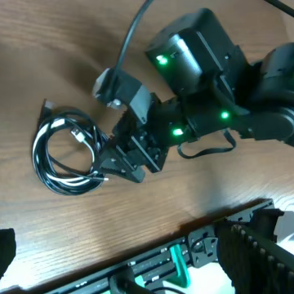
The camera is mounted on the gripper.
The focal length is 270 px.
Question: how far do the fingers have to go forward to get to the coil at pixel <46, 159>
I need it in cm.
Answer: 30.1 cm or so.

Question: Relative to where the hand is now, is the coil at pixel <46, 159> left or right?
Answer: My answer: left.

